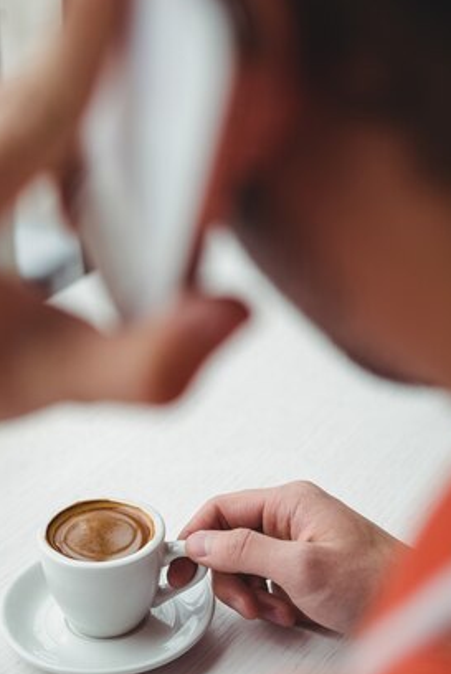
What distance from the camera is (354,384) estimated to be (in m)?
1.03

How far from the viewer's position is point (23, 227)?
4.61ft

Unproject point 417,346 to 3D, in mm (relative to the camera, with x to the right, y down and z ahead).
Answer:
(66, 3, 342)

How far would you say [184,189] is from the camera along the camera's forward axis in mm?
306

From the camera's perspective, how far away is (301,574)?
63cm

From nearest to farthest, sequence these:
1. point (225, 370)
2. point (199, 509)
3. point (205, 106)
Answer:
1. point (205, 106)
2. point (199, 509)
3. point (225, 370)

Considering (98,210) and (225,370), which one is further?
(225,370)

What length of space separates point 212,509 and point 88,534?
3.9 inches

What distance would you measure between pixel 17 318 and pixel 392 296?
133 millimetres

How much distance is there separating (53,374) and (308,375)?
2.38ft

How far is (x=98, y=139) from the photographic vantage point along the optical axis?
34cm

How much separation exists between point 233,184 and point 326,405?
69 centimetres

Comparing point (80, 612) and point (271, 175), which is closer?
point (271, 175)

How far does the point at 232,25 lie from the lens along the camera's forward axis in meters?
0.28

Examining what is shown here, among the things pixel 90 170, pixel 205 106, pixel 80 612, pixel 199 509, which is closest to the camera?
pixel 205 106

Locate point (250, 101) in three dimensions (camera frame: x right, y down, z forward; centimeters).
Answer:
(1, -7, 29)

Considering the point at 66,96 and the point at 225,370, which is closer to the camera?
the point at 66,96

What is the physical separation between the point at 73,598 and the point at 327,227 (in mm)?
387

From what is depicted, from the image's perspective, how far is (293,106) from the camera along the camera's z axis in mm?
302

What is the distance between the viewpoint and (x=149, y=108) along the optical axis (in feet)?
1.01

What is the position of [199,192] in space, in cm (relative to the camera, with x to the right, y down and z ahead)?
(-1, -4, 30)

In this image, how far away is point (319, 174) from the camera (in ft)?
1.04

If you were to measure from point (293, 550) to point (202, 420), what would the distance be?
0.32 metres
